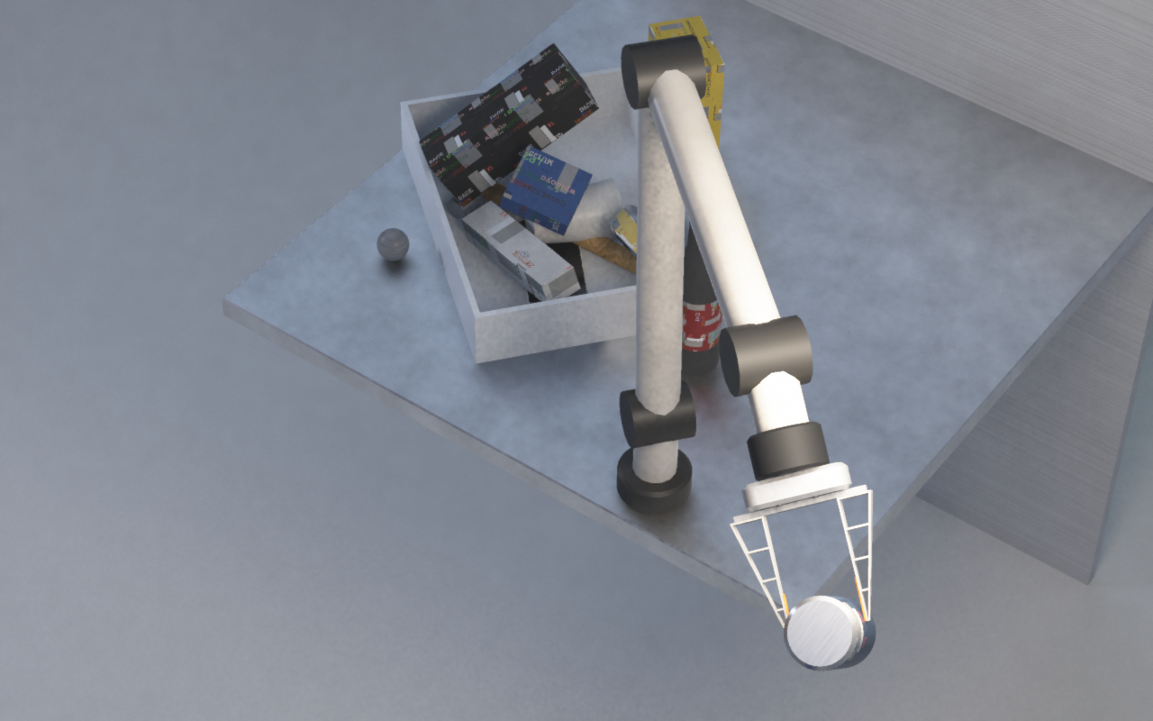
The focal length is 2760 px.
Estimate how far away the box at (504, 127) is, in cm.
335.9
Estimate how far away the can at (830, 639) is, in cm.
242.4
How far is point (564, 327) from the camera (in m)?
3.245
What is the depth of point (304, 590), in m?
3.992
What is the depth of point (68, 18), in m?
4.917
